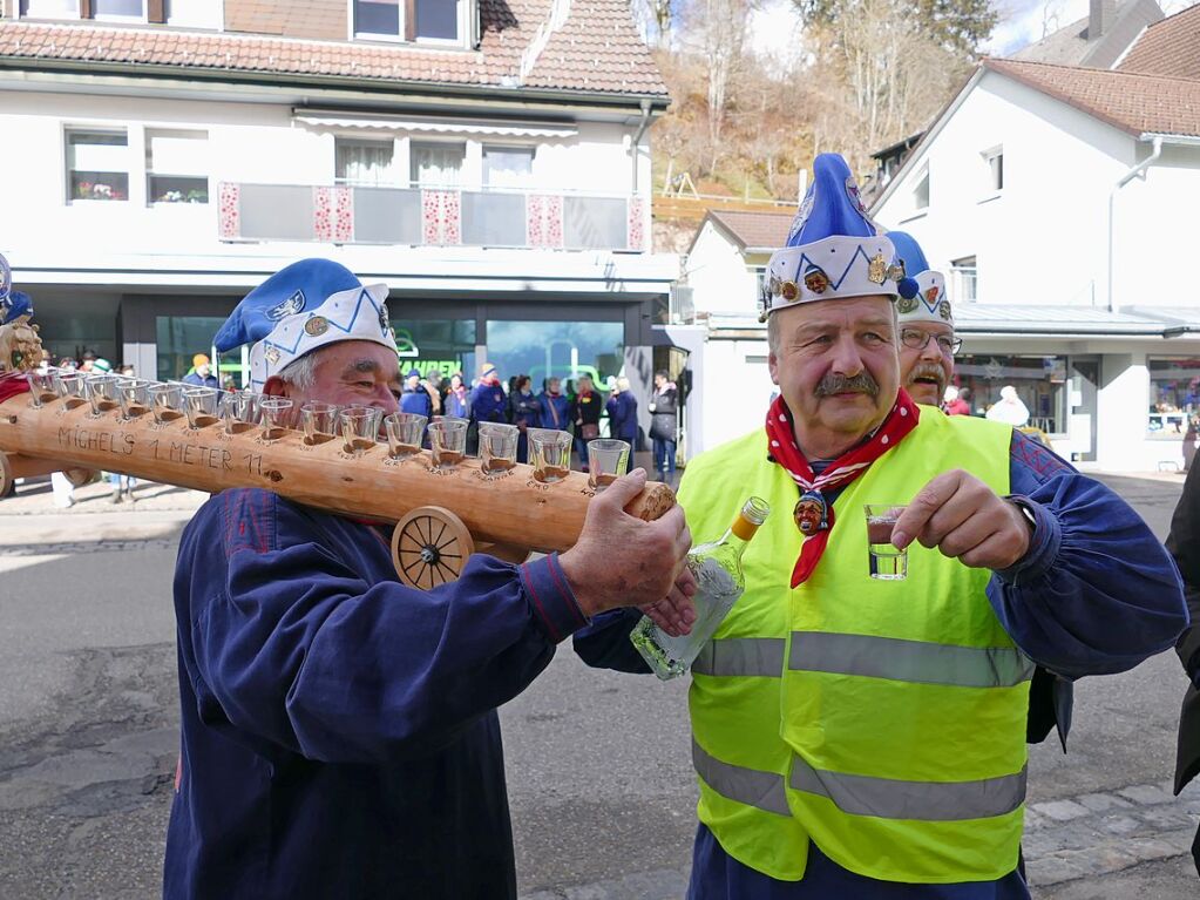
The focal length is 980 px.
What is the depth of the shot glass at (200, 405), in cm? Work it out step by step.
Edge pixels: (200, 386), (200, 428)
Actual span ~ 7.5 cm
Span in pixels = 428 - 386 = 42 px
Distance = focal length * actual span / span in pixels = 980 * 7.5 / 42 = 175.0 cm
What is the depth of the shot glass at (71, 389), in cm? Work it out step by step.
Edge pixels: (70, 372), (70, 410)
Actual span ~ 7.2 cm
Span in pixels = 410 - 372 = 38 px
Distance = focal length * actual span / span in pixels = 980 * 7.2 / 38 = 185.7 cm
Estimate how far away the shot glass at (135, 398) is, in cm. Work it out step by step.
Edge pixels: (133, 378), (133, 418)
Actual span ~ 7.4 cm
Span in pixels = 418 - 378 = 40 px
Distance = focal length * actual span / span in pixels = 980 * 7.4 / 40 = 181.3 cm
